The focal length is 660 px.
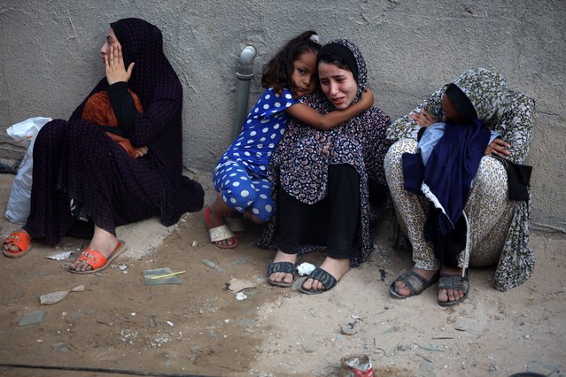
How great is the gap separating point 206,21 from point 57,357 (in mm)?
2294

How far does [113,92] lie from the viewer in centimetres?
408

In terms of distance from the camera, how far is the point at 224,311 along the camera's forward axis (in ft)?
11.1

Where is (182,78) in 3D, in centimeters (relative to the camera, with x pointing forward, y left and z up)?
(439, 67, 73)

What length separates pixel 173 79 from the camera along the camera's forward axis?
13.9 feet

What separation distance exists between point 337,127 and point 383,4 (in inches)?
30.1

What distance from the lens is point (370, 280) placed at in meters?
3.64

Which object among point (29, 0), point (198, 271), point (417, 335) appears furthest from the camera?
point (29, 0)

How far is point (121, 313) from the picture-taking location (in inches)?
130

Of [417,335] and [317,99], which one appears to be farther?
[317,99]

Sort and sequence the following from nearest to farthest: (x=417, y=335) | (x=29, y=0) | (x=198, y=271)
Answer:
(x=417, y=335) < (x=198, y=271) < (x=29, y=0)

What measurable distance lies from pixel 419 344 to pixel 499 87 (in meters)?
1.35

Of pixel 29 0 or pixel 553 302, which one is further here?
pixel 29 0

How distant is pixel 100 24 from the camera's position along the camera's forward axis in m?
4.43

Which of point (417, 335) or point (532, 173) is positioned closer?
point (417, 335)

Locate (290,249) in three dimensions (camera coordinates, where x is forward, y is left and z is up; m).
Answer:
(3.70, -0.04, -0.34)

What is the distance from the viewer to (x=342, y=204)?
11.6 ft

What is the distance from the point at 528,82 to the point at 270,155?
59.7 inches

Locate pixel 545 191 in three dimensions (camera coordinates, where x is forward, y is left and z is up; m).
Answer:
(3.85, -1.53, -0.02)

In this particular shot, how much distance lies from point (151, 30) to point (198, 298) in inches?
70.1

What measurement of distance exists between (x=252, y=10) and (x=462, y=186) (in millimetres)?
1757

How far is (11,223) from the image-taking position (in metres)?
4.25

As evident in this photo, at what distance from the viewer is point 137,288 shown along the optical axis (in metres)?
3.56
